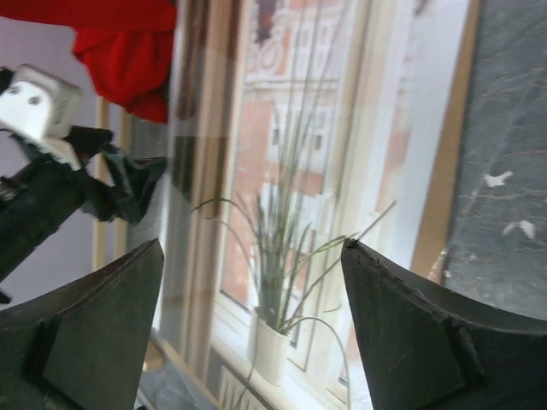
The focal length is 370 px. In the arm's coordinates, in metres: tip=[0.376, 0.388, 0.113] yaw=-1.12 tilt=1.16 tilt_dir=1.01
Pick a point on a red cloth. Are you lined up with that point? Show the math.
Red cloth: at (125, 27)
Spot straight below the gripper: (381, 236)
Gap right in the image ≈ -0.222 m
Gap up in the image ≈ 0.183 m
Image right, in the arm's axes = (cos(yaw), sin(yaw)) = (cos(-1.12), sin(-1.12)) = (0.436, -0.900)
Image up, in the arm's axes = (-sin(yaw), cos(yaw)) = (0.900, 0.436)
Move = gap right × image right + gap up × image up = -0.222 × (0.436, -0.900) + 0.183 × (0.900, 0.436) = (0.068, 0.280) m
Goal = tip + move = (0.376, 0.388) + (0.068, 0.280) = (0.444, 0.668) m
Length of the move = √(0.068² + 0.280²) = 0.288 m
Lined up (within 0.02 m)? 0.288 ≥ 0.02, so no
